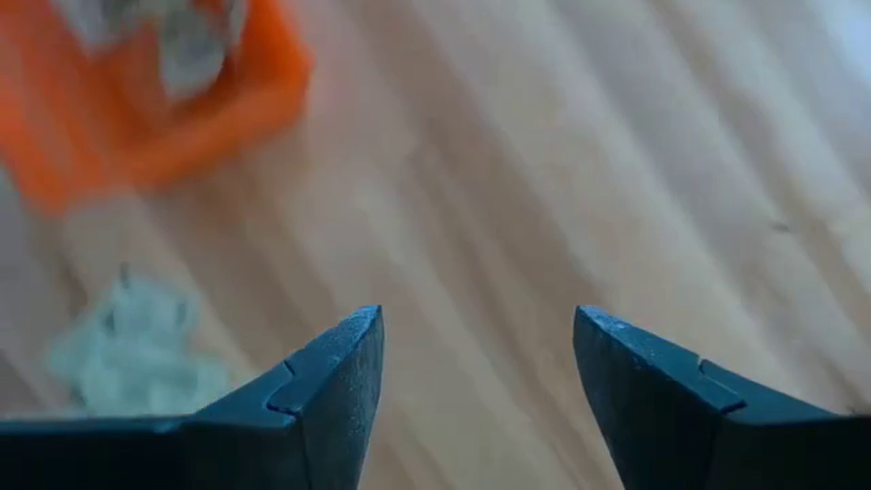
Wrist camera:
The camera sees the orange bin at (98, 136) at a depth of 19 cm.
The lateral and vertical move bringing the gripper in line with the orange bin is 16 cm to the left and 3 cm up.
